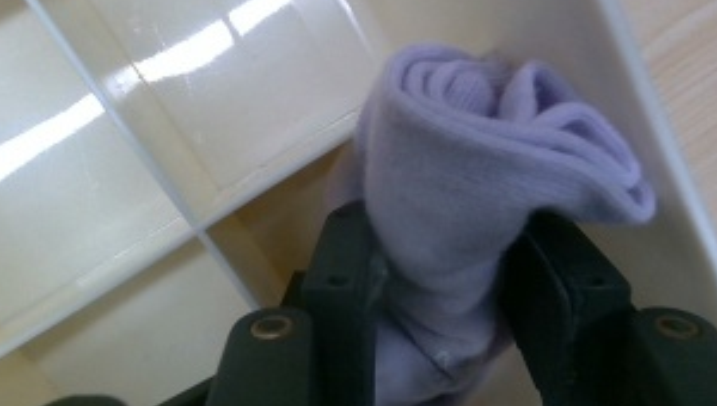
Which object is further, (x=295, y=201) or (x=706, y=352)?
(x=295, y=201)

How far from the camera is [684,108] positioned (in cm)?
15.2

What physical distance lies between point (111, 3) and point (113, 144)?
0.031 metres

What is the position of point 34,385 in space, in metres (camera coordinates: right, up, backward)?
(-0.073, -0.041, -0.121)

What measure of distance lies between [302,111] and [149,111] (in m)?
0.035

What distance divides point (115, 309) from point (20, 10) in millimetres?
68

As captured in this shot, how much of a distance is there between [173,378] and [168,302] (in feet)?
0.065

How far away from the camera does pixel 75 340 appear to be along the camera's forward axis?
125 mm

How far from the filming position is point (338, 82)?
0.130 meters

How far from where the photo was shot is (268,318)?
0.236ft

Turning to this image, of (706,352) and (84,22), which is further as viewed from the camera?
(84,22)

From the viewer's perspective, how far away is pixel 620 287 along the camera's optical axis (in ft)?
0.232

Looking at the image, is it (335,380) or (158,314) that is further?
(158,314)

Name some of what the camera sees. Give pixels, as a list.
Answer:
- rolled pale purple sock (483, 199)

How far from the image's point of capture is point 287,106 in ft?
0.420

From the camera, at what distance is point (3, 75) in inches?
4.53

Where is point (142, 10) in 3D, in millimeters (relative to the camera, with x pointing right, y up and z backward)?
(-48, 43, -119)

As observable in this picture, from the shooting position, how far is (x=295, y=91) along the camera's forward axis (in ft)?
0.420
